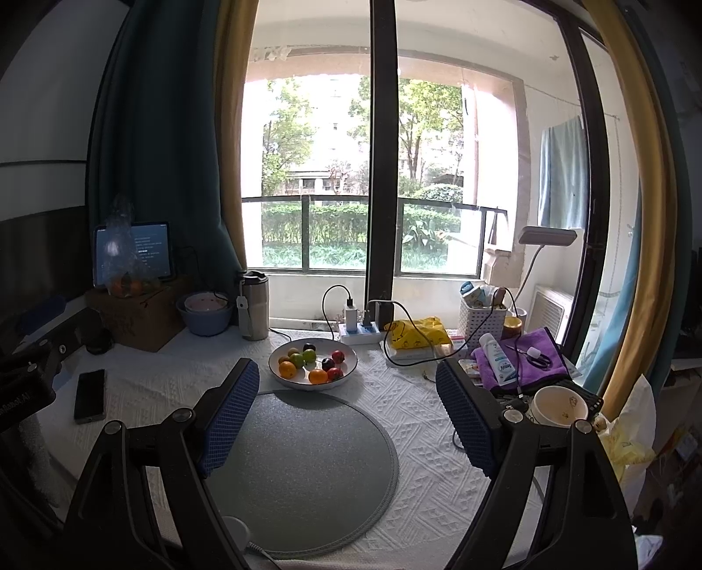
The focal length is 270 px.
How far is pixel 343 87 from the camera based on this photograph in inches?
47.59

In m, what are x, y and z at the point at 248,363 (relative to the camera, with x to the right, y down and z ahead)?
(-0.043, 0.033, 0.109)

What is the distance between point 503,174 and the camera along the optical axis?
1.897m

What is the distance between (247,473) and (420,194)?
84.30 inches

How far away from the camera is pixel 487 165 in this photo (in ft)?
6.271

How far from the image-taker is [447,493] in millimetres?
248

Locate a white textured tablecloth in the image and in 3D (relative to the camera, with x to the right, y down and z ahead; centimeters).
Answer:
[421,421], at (12.1, 21.9, 38.8)

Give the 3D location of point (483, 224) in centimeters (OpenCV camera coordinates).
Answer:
(119.6, -54.5, 212.1)

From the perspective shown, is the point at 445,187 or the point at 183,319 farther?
the point at 445,187

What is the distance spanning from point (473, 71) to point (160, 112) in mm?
2283

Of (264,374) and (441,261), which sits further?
(441,261)

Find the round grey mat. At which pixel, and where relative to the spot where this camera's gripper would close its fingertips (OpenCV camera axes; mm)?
[307,474], offset (-53, 209, 159)

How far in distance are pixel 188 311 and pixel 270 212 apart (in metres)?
1.667

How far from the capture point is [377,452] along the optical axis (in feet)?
1.080

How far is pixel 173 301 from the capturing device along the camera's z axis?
1.955ft

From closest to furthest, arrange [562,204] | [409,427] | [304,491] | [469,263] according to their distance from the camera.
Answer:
[304,491], [409,427], [562,204], [469,263]

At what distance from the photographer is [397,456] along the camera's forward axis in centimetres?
32.1

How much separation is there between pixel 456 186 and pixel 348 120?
1147mm

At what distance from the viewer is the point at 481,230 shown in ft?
7.018
